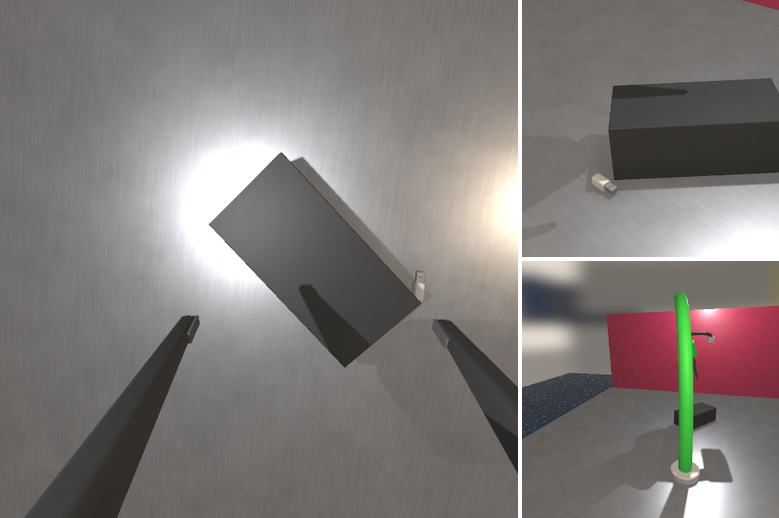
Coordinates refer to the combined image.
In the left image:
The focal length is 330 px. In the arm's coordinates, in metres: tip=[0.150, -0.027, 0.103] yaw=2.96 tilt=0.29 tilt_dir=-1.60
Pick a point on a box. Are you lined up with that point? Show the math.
Box: pixel (313, 261)
Where the gripper would land: (312, 266)
Offset right in the picture ≈ 0.001 m
Offset up in the picture ≈ 0.004 m
Picture right, in the arm's axes = (cos(yaw), sin(yaw)) = (cos(2.96), sin(2.96)) = (-0.984, 0.181)
Picture up, in the arm's axes = (-sin(yaw), cos(yaw)) = (-0.181, -0.984)
Move = offset right · picture right + offset up · picture up = 0.001 · (-0.984, 0.181) + 0.004 · (-0.181, -0.984) = (-0.002, -0.004) m
Goal = tip + move = (0.150, -0.027) + (-0.002, -0.004) = (0.148, -0.031) m
Length of the move = √((-0.002)² + (-0.004)²) = 0.004 m
Lined up (within 0.02 m)? 0.004 < 0.02, so yes
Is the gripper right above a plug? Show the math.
Plug: pixel (419, 286)
Where the gripper would land: (312, 266)
Offset right in the picture ≈ 0.117 m
Offset up in the picture ≈ -0.029 m
Picture right, in the arm's axes = (cos(yaw), sin(yaw)) = (cos(2.96), sin(2.96)) = (-0.984, 0.181)
Picture up, in the arm's axes = (-sin(yaw), cos(yaw)) = (-0.181, -0.984)
Move = offset right · picture right + offset up · picture up = 0.117 · (-0.984, 0.181) + (-0.029) · (-0.181, -0.984) = (-0.110, 0.050) m
Goal = tip + move = (0.150, -0.027) + (-0.110, 0.050) = (0.040, 0.023) m
Length of the move = √((-0.110)² + 0.050²) = 0.121 m
Lined up (within 0.02 m)? 0.121 ≥ 0.02, so no
